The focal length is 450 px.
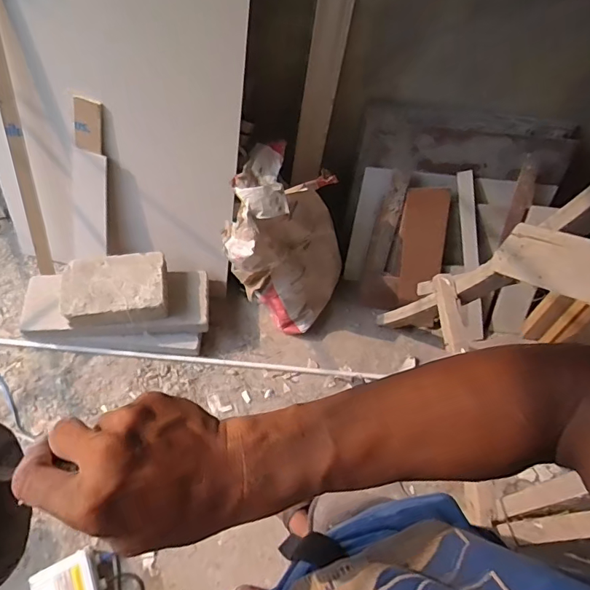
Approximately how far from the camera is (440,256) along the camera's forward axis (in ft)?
5.36

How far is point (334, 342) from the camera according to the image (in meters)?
1.68

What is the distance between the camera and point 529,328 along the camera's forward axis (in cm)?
180.3

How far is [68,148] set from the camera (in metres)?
1.31

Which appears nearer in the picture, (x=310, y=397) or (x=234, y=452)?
(x=234, y=452)

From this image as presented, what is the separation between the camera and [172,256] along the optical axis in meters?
1.56

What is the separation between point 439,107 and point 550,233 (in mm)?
712

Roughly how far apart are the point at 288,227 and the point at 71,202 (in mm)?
749

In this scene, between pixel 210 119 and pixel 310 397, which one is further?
pixel 310 397

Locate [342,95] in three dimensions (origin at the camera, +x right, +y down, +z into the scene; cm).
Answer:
(14.4, -62.3, 136.0)

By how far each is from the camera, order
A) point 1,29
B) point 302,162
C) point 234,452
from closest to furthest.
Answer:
point 234,452 < point 1,29 < point 302,162

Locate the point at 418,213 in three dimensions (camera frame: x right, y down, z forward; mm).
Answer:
(422, -290, 1583)

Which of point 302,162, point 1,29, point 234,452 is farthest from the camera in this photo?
point 302,162

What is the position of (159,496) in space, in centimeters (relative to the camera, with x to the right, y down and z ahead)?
(-8.0, 11.5, 26.6)

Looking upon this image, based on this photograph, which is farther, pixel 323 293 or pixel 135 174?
pixel 323 293

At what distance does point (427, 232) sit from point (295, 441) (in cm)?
141.2

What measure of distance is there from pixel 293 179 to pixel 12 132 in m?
0.91

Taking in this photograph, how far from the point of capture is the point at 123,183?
137.4cm

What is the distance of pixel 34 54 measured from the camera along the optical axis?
1134 millimetres

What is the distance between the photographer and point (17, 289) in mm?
1640

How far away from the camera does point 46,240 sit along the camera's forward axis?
1505 millimetres

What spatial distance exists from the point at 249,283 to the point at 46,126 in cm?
81.0

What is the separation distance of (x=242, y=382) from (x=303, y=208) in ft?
2.06
